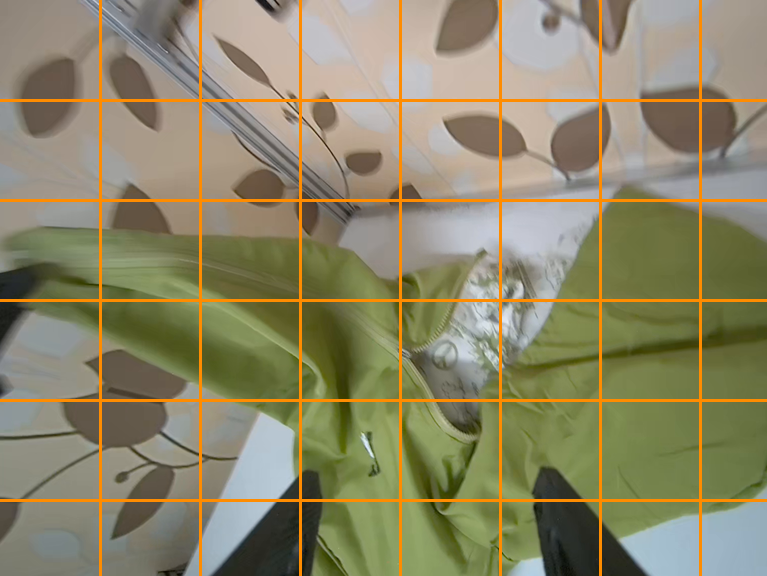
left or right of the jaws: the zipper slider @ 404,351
Left
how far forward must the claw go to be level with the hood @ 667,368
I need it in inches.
6 inches
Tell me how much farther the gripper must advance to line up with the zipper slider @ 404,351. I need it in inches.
9 inches
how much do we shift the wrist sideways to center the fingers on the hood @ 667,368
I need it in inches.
7 inches to the right
